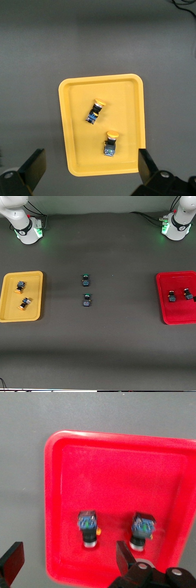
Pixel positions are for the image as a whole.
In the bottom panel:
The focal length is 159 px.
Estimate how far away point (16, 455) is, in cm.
30.7
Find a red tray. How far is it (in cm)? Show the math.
Pixel: (112, 473)
Endpoints: (45, 507), (195, 515)
Span in pixels = √((195 − 45)² + (515 − 507)²) = 150 px
Physical span ≈ 26.7 cm
Depth = focal length × physical span / span in pixels = 159 × 26.7 / 150 = 28.3 cm
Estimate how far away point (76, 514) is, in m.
0.330
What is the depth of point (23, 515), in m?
0.349
